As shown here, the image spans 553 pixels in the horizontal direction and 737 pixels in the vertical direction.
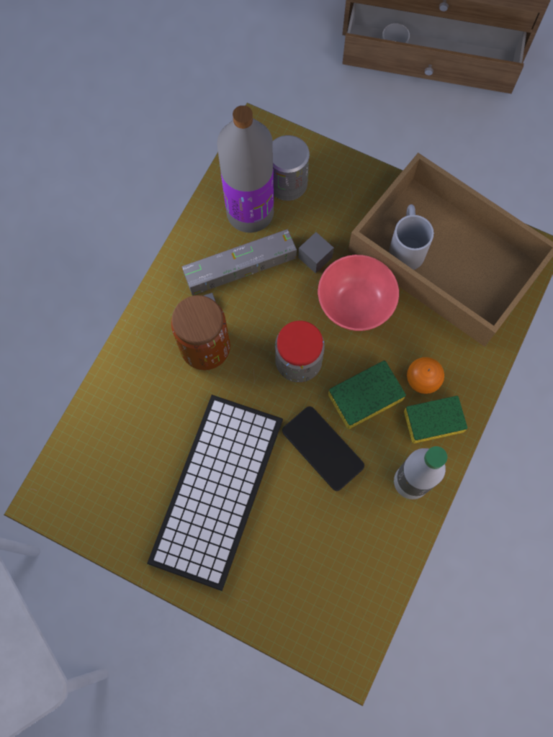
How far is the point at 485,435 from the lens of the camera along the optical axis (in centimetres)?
236.7

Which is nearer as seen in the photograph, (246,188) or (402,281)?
(246,188)

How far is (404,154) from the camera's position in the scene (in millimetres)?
2628

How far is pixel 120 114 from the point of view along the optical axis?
2.675m

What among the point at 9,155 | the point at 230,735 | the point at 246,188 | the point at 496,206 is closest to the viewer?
the point at 246,188

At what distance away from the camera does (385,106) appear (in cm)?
267.8

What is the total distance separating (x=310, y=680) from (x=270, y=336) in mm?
1151

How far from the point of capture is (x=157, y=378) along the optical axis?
1434mm

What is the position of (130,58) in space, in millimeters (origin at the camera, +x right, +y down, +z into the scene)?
(-486, -1032, 2736)

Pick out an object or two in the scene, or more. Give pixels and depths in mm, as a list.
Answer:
- mug [412,237]: 1495 mm
- jar [299,351]: 1336 mm

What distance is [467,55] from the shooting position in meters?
2.547

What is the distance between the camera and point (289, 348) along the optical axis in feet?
4.387

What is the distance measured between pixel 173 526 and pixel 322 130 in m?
1.694

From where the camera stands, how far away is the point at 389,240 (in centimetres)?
150.3

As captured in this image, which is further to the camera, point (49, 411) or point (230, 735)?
point (49, 411)

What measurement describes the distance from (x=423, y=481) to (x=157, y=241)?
5.088ft

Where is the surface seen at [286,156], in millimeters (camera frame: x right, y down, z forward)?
(18, -370, 1432)

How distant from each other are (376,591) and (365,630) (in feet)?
0.207
